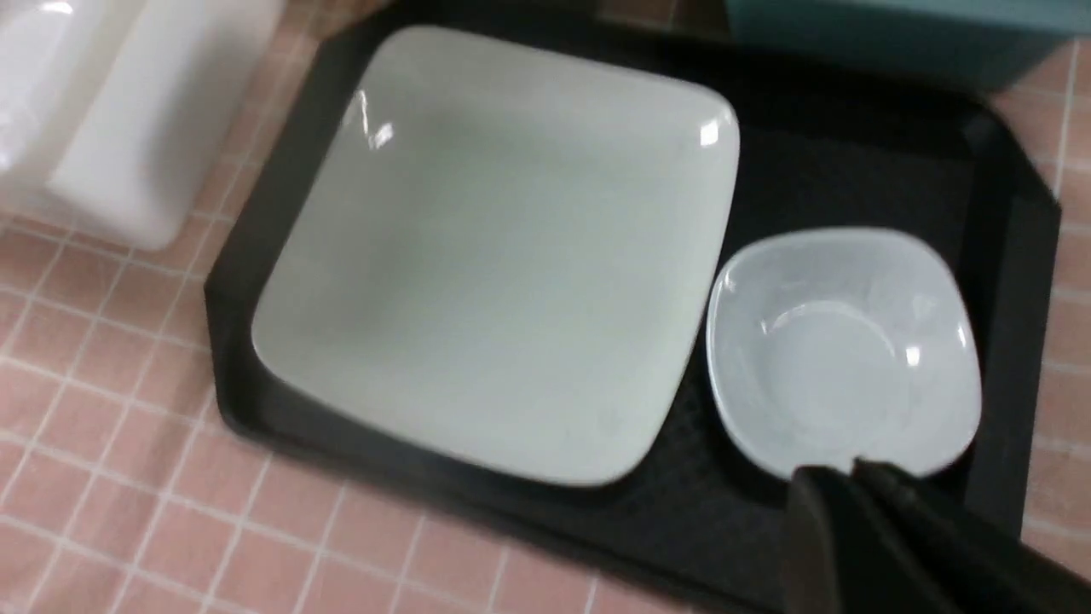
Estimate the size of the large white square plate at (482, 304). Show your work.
Physical size ≈ 25.1 cm
Edge pixels: (435, 450), (562, 55)
Size in pixels = √((562 - 435)² + (450 - 55)²) = 415 px
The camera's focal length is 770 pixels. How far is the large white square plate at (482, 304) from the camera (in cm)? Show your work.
Depth = focal length · physical size / size in pixels = 770 · 25.1 / 415 = 46.6 cm
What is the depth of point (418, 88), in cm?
49.2
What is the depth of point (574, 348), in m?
0.43
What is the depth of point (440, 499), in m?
0.42
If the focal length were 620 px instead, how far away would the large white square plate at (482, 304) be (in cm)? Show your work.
Depth = focal length · physical size / size in pixels = 620 · 25.1 / 415 = 37.5 cm
